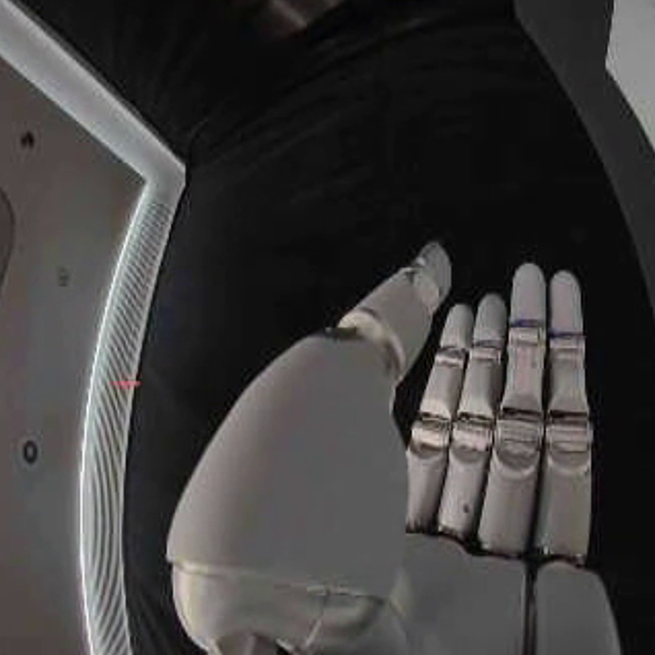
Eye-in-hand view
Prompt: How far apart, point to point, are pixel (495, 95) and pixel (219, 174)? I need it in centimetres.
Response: 128 cm

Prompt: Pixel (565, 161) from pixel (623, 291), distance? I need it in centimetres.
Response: 33 cm

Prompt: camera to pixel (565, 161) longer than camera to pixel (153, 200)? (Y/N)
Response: N

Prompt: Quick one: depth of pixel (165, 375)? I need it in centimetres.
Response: 114 cm

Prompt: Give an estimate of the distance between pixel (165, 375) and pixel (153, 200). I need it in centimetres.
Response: 91 cm

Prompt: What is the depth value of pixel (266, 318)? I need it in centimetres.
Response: 88 cm

